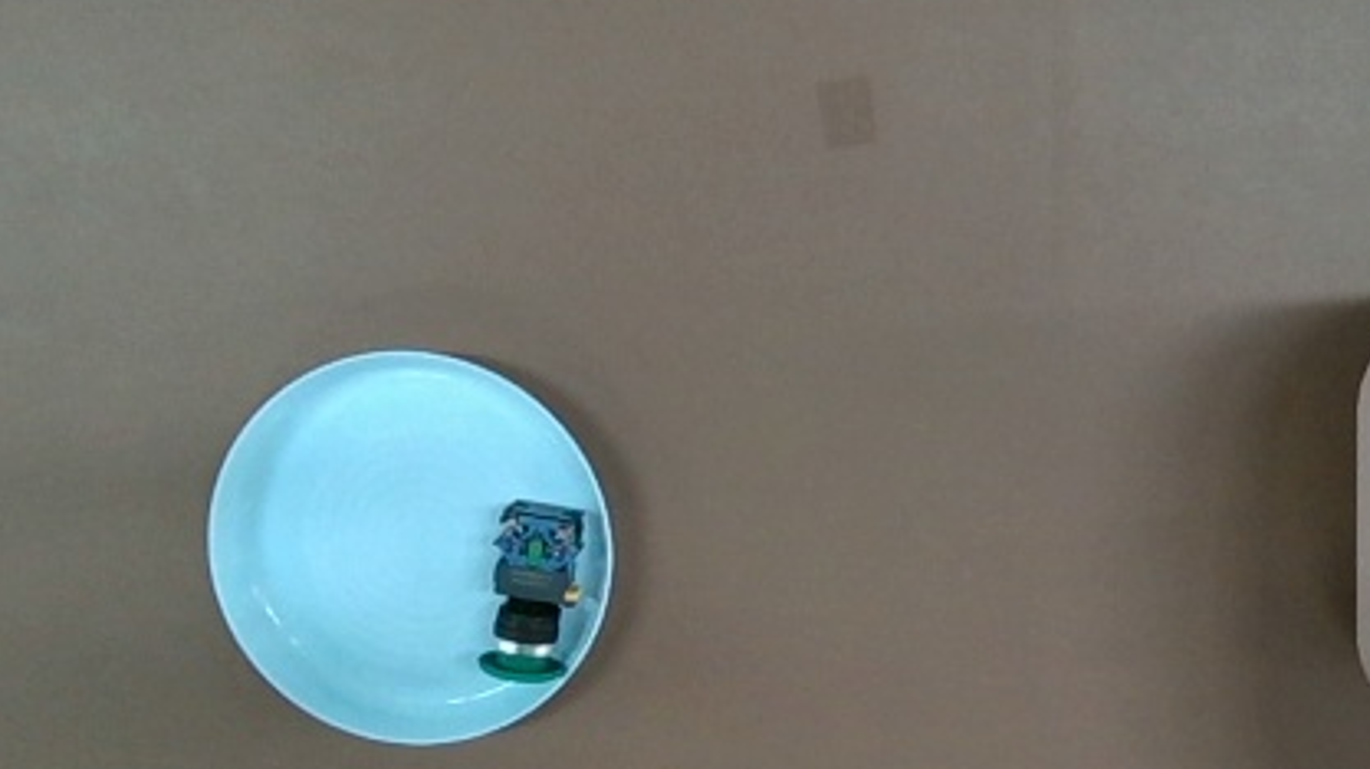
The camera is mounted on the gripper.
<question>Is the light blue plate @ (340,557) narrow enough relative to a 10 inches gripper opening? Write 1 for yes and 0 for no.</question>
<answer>1</answer>
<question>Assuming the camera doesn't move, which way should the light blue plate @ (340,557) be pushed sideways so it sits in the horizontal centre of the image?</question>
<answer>Right</answer>
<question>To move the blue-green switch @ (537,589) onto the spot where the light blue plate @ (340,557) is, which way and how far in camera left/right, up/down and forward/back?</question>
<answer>Left by 3.9 inches / up by 0.5 inches / forward by 1.1 inches</answer>
